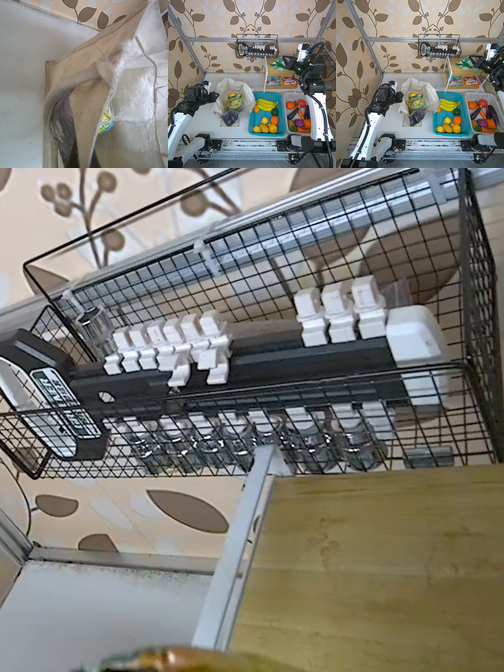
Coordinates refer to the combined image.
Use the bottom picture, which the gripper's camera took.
**Give the 3D distance separating the spot at <441, 667> and the spot at <215, 484>. Report lengths in inches. Number only.**
18.7

**Give the 3D distance separating the spot at <97, 252> and the spot at <171, 556>. Report lengths in inches. Number only.**
18.6

**Give the 3D distance separating the spot at <60, 366> and the spot at <390, 524>. Report lengths in inches. Number only.**
9.3

**Is the distance from the camera to the spot at <97, 252> smaller than the distance from the camera to the spot at <60, 366>? Yes or no?**
no

